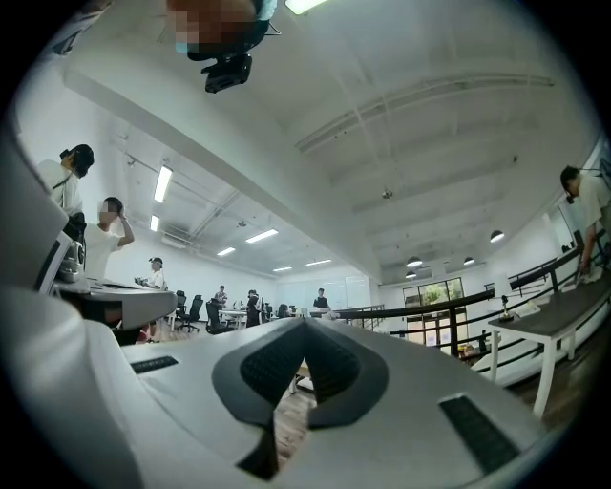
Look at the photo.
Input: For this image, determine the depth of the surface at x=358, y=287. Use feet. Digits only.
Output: 18.1
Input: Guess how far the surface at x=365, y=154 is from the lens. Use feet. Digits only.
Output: 7.8
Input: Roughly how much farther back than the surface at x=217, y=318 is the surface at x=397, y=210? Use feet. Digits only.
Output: 3.8
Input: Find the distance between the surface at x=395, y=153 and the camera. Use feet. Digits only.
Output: 7.4
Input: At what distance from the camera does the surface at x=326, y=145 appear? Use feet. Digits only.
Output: 7.2
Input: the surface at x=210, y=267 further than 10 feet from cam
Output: yep
